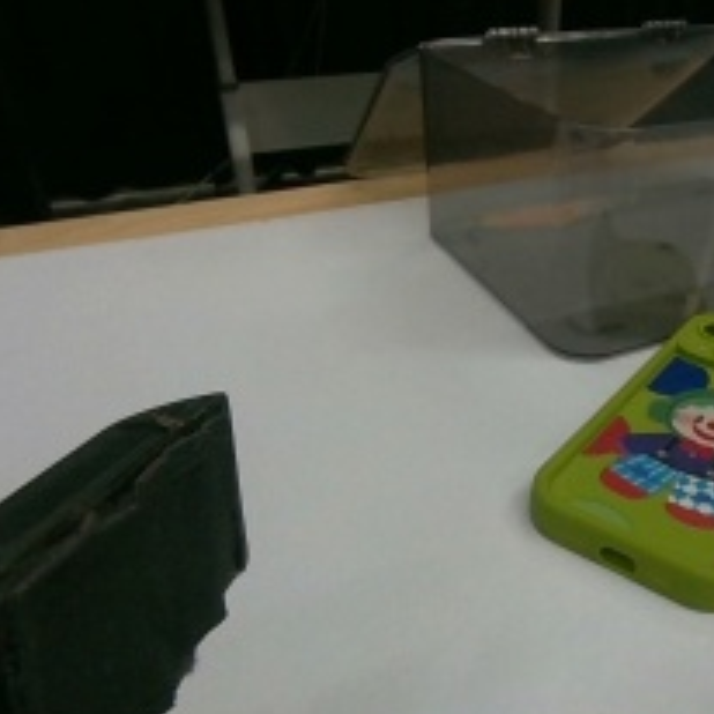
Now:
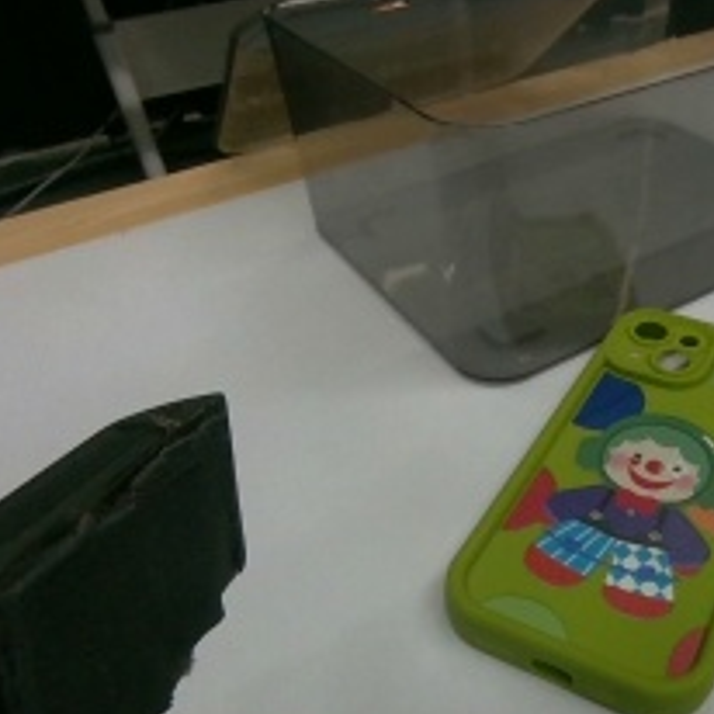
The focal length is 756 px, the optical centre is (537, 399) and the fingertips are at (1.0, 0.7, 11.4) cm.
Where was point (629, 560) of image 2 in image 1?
[689, 487]
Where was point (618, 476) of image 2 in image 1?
[683, 429]
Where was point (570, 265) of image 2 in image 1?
[652, 277]
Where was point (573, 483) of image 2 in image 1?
[644, 429]
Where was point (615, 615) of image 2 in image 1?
[674, 523]
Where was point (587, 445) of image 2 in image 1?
[657, 405]
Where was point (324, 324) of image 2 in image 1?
[431, 305]
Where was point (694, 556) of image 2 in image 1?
out of view
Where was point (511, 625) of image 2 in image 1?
[585, 517]
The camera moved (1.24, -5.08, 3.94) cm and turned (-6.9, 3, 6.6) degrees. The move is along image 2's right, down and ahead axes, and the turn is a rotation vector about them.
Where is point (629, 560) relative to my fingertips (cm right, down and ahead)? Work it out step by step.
Match in image 1: (689, 487)
Lens distortion: small
Corrected for the turn = (689, 487) rotated by (6.9, -3, -6.6) degrees = (651, 380)
Disparity in y = 380 − 560 = -180 px
Pixels from centre = 380 − 399 = -19 px
Depth = (focal length × move down − pixels from centre × move ahead) ÷ disparity = (756 × (-5.08) − (-19) × 3.94) ÷ (-180) = (-3840.48 − (-74.86)) ÷ (-180) = -3765.62 ÷ (-180) = 20.9 cm
Right of the camera = (x − centre x) × depth ÷ focal length = (629 − 537) × 20.9 ÷ 756 = 2.5 cm
Down from the camera = (y − centre y) × depth ÷ focal length = (560 − 399) × 20.9 ÷ 756 = 4.5 cm
Offset = (right, down, depth) − fingertips = (2.5, 4.5, 20.9) − (1.0, 0.7, 11.4) = (1.5, 3.8, 9.5) cm
Is that point where the fingertips would close? no
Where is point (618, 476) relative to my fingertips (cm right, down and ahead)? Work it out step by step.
Match in image 1: (683, 429)
Lens distortion: small
Corrected for the turn = (683, 429) rotated by (6.9, -3, -6.6) degrees = (640, 323)
Disparity in y = 323 − 476 = -153 px
Pixels from centre = 323 − 399 = -76 px
Depth = (focal length × move down − pixels from centre × move ahead) ÷ disparity = (756 × (-5.08) − (-76) × 3.94) ÷ (-153) = (-3840.48 − (-299.44)) ÷ (-153) = -3541.04 ÷ (-153) = 23.1 cm
Right of the camera = (x − centre x) × depth ÷ focal length = (618 − 537) × 23.1 ÷ 756 = 2.5 cm
Down from the camera = (y − centre y) × depth ÷ focal length = (476 − 399) × 23.1 ÷ 756 = 2.4 cm
Offset = (right, down, depth) − fingertips = (2.5, 2.4, 23.1) − (1.0, 0.7, 11.4) = (1.5, 1.7, 11.7) cm
Is that point where the fingertips would close? no
